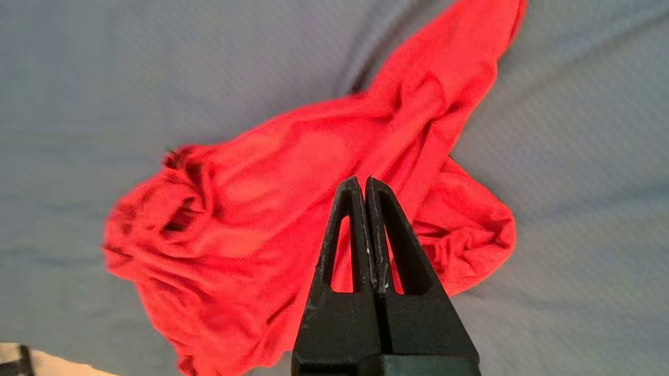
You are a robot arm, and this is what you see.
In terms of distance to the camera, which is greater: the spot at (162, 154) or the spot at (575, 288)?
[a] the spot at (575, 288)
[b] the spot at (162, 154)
b
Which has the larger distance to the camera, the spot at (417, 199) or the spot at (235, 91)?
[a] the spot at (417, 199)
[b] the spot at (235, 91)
b
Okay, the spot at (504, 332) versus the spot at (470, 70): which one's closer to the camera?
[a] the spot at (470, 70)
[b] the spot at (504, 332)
a
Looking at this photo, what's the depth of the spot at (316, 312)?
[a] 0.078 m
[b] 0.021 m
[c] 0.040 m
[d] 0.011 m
a
